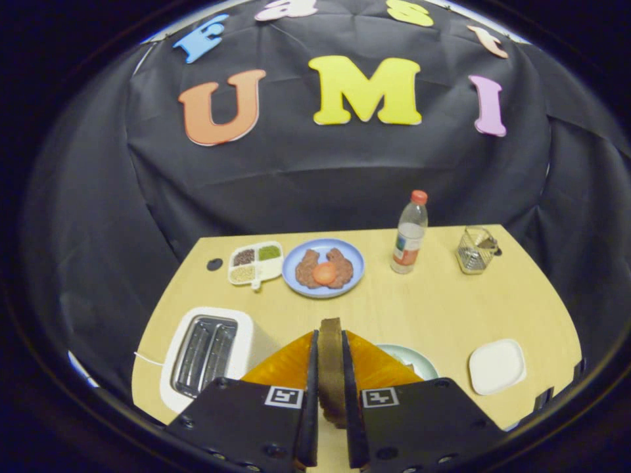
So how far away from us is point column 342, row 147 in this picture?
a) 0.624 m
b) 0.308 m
a) 0.624 m
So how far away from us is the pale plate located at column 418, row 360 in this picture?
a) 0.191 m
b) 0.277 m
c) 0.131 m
b) 0.277 m
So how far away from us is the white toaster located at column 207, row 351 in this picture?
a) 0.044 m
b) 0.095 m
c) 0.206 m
c) 0.206 m
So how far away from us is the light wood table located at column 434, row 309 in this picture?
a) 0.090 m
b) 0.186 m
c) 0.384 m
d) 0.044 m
c) 0.384 m
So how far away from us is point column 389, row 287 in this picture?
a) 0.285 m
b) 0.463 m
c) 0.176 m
b) 0.463 m
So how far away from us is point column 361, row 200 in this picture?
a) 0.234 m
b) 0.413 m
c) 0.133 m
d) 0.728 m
d) 0.728 m
